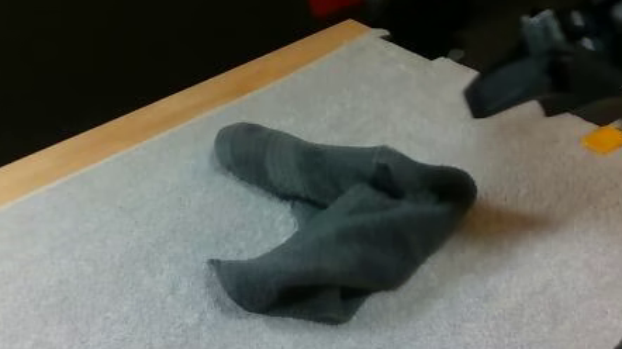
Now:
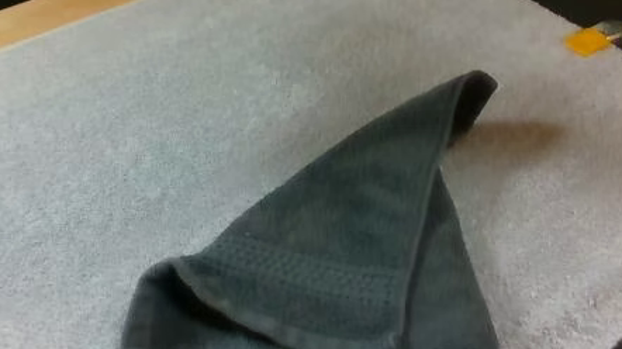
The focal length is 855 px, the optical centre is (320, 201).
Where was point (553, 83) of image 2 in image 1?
[576, 183]
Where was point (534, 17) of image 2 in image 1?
[551, 119]
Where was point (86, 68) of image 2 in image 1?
[122, 200]
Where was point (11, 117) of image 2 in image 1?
[53, 253]
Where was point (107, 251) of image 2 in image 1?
out of view
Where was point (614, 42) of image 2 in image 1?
out of view
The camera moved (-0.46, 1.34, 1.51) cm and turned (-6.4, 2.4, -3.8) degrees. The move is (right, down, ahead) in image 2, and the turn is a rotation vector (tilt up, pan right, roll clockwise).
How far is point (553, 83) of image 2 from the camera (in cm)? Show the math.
In image 1: (576, 183)
Lens distortion: small
With the camera's turn undone = (576, 183) rotated by (6.4, -2.4, 3.8) degrees = (543, 103)
Shift in y = 103 − 83 = 20 px
Pixels from centre = 103 − 201 = -98 px
Depth = (focal length × move down − pixels from centre × move ahead) / shift = (855 × 1.34 − (-98) × 1.51) / 20 = (1145.7 − (-147.98)) / 20 = 1293.68 / 20 = 64.7 cm
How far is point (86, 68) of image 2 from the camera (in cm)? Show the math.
In image 1: (122, 200)
Lens distortion: small
With the camera's turn undone = (122, 200) rotated by (6.4, -2.4, 3.8) degrees = (86, 89)
Shift in y = 89 − 68 = 21 px
Pixels from centre = 89 − 201 = -112 px
Depth = (focal length × move down − pixels from centre × move ahead) / shift = (855 × 1.34 − (-112) × 1.51) / 21 = (1145.7 − (-169.12)) / 21 = 1314.82 / 21 = 62.6 cm
